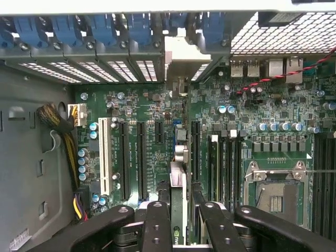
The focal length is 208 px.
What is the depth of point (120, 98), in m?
0.233
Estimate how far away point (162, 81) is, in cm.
22.3
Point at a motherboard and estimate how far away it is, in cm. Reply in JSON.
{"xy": [273, 110], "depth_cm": 23.6}
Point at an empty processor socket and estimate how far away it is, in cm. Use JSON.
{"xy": [276, 191], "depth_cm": 23.8}
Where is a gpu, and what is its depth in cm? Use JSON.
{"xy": [178, 175], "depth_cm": 14.4}
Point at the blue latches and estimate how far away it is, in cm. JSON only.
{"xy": [105, 25], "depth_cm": 11.0}
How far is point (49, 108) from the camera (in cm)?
16.8
